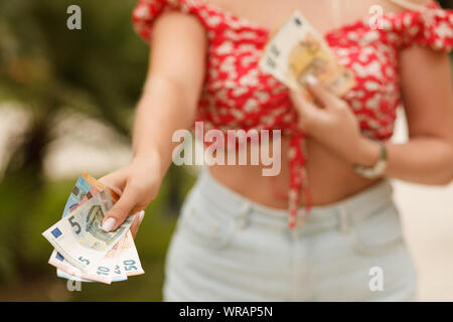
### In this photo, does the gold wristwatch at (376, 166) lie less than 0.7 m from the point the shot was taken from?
No

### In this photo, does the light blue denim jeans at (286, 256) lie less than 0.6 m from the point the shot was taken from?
No

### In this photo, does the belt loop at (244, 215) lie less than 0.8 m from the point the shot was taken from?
No

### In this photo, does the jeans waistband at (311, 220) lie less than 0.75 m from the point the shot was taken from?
No

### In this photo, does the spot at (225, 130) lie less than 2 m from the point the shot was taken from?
Yes

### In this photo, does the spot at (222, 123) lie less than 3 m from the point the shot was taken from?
Yes

